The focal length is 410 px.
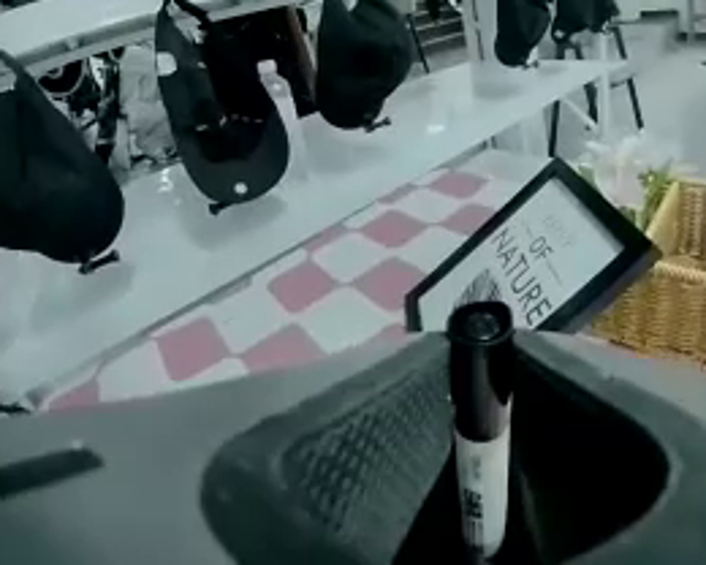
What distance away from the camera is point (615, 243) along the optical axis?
8.85 inches

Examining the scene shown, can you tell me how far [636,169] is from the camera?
0.266m

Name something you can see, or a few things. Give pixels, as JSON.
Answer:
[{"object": "pen", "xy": [479, 427]}]

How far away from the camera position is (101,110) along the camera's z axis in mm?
2644

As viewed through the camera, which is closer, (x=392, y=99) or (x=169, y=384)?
(x=169, y=384)

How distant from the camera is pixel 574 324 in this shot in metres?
0.234

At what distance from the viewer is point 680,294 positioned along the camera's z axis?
0.217 m

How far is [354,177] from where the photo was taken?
0.764 metres

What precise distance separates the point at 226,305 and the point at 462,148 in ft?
1.870

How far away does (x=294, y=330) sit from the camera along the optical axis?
0.449 metres

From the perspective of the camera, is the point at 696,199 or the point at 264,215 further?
the point at 264,215

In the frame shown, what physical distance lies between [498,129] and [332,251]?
0.573m

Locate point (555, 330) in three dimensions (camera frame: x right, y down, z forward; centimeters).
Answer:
(12.1, 3.5, 24.1)

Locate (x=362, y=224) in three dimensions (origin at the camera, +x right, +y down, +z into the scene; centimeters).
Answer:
(1.2, -7.9, 57.6)

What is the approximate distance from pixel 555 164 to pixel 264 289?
362mm

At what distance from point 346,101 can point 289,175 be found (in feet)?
0.780

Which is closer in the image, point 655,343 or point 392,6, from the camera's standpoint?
point 655,343

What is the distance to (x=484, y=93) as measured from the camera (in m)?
1.019
